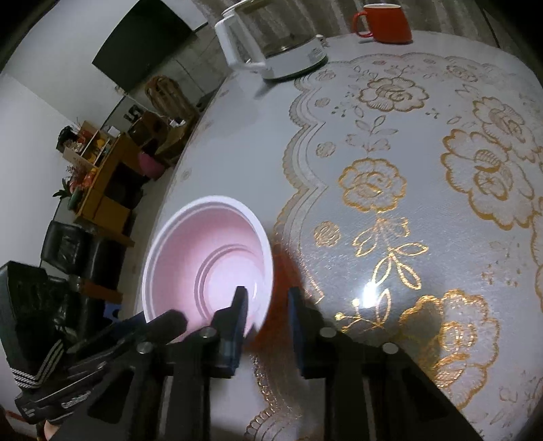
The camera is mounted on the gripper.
<question>Depth reading at point column 343, row 319?
(A) 5.8cm
(B) 26.4cm
(C) 12.3cm</question>
<answer>(C) 12.3cm</answer>
<question>Estimate how far point column 410, row 346 lies from point column 217, row 252 in the physical scene.
(A) 16.4cm
(B) 8.6cm
(C) 31.3cm
(D) 4.5cm</question>
<answer>(A) 16.4cm</answer>
<question>Less than 10cm from the camera: is that where point column 270, row 206 is?
(A) No
(B) Yes</question>
<answer>(A) No</answer>
<question>How far into the scene is point column 211, row 76, counting from the camera?
(A) 15.7cm
(B) 32.3cm
(C) 137.2cm
(D) 66.6cm</question>
<answer>(C) 137.2cm</answer>
<question>Range to point column 406, row 103?
(A) 25.6cm
(B) 15.6cm</question>
<answer>(B) 15.6cm</answer>
<question>If I'm looking through this camera, how far away is point column 255, row 383?
(A) 13.1cm
(B) 23.8cm
(C) 43.3cm
(D) 7.2cm</question>
<answer>(A) 13.1cm</answer>
<question>How far away from the viewer does point column 410, row 346 sit?
(A) 20.7cm
(B) 9.4cm</question>
<answer>(B) 9.4cm</answer>
<question>Estimate the distance between the camera and point column 217, row 252.
(A) 17.6cm
(B) 7.6cm
(C) 11.6cm</question>
<answer>(A) 17.6cm</answer>
